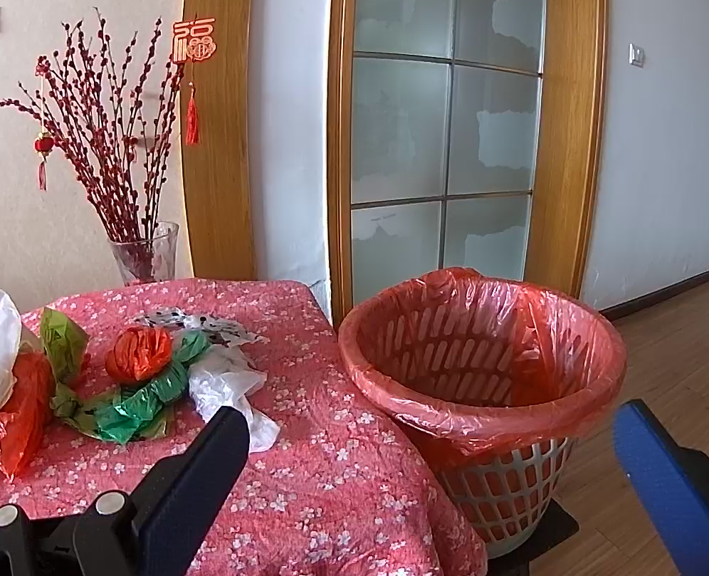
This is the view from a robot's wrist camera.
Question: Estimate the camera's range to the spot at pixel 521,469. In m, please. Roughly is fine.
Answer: Depth: 0.35 meters.

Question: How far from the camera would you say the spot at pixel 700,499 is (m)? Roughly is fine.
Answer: About 0.06 meters from the camera.

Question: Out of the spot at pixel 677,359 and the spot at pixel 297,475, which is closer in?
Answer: It's the spot at pixel 297,475.

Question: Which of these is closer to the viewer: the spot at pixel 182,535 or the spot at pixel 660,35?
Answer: The spot at pixel 182,535 is nearer.

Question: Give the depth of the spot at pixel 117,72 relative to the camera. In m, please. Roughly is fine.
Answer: Its depth is about 0.82 meters.

